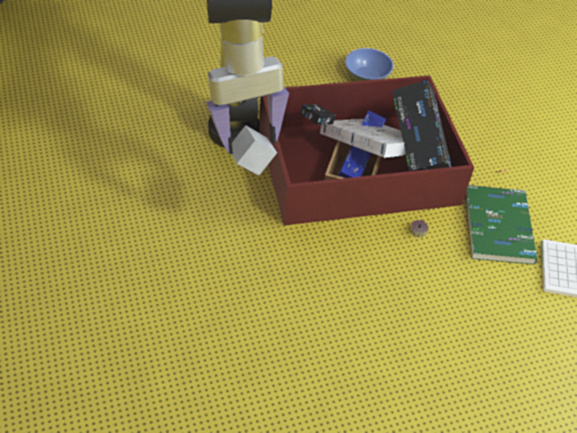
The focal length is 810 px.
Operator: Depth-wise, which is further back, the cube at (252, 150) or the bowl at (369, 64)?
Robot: The bowl.
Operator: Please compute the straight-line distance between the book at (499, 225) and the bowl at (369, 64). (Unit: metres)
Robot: 0.58 metres.
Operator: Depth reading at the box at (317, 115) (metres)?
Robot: 1.77 metres.
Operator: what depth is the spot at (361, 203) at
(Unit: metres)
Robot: 1.72 metres.
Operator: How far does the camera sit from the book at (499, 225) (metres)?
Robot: 1.74 metres.
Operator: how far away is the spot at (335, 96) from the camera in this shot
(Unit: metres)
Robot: 1.87 metres.
